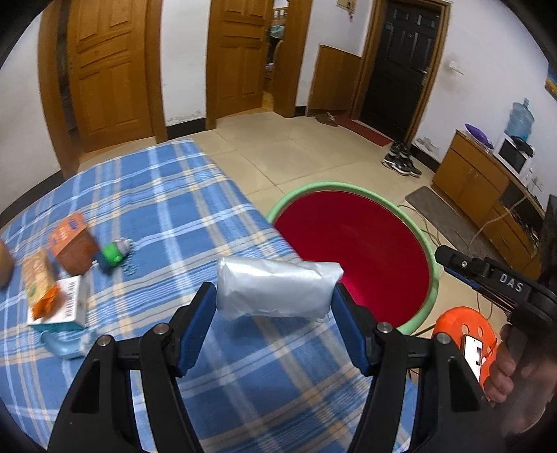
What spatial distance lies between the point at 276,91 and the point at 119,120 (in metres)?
1.690

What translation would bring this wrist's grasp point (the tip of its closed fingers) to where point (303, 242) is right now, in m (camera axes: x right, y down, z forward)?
(0.049, -0.014, 0.250)

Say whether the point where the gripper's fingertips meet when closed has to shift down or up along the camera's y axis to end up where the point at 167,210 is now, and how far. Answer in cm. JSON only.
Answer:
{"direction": "up", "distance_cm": 5.8}

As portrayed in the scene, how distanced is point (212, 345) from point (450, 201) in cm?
195.5

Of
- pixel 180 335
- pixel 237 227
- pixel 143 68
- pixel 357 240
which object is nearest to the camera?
pixel 180 335

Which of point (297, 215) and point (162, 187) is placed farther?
point (297, 215)

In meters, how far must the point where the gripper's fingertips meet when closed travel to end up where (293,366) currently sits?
0.070

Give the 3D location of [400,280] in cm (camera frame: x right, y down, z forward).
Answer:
(20.3, 8.1, 29.9)

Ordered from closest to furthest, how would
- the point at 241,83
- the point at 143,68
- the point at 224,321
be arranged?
the point at 224,321 < the point at 143,68 < the point at 241,83

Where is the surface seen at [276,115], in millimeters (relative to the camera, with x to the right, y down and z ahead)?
(12, -1240, 2087)

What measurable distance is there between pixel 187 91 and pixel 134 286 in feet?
5.643

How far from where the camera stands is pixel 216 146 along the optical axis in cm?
148.4

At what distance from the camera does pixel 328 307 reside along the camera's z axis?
115 millimetres

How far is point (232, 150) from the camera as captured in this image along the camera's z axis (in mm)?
1461

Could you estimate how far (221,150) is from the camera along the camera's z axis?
1.443 metres

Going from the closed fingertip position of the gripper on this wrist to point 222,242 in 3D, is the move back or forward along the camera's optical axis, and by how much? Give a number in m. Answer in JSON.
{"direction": "forward", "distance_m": 0.079}

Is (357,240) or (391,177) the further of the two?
(391,177)

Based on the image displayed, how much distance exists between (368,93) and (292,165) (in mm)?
1914

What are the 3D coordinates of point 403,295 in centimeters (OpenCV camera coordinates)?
(19.6, 10.0, 27.5)

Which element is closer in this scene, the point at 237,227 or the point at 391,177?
the point at 237,227

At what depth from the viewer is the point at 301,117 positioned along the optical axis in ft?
6.998

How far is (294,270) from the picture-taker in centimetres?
11.1

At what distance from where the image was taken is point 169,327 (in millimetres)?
70

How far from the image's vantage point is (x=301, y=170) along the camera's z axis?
1360 millimetres

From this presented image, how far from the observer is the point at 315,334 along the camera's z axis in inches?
6.21

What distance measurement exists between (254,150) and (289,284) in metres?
1.511

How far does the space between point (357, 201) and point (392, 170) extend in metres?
1.583
